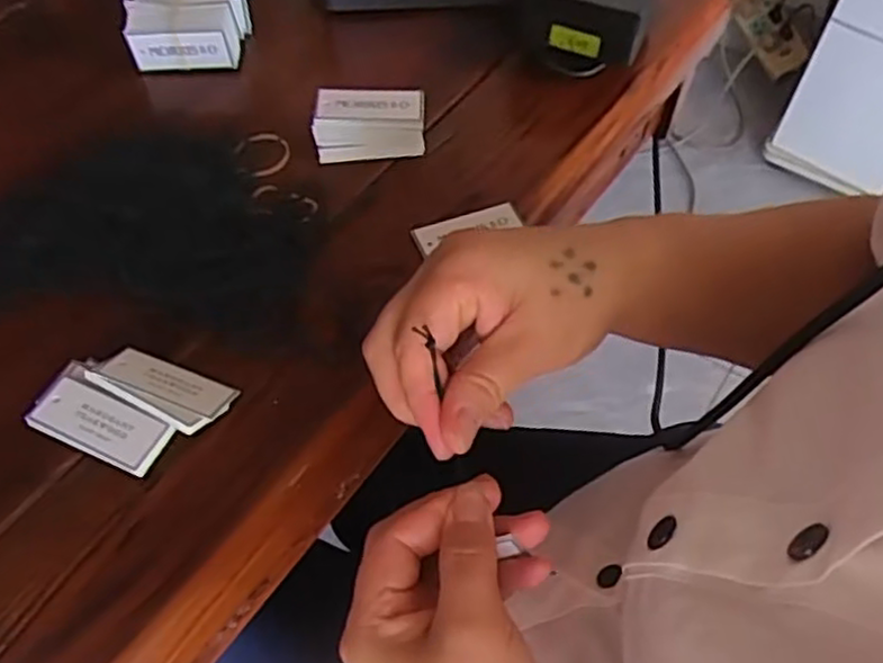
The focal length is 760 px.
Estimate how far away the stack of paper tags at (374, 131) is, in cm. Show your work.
Endpoints: (311, 125), (424, 125)
Actual size: about 6.3 cm
Size in pixels = 424 - 311 = 113 px
Distance from the camera = focal length * actual size / size in pixels = 760 * 6.3 / 113 = 42.4 cm
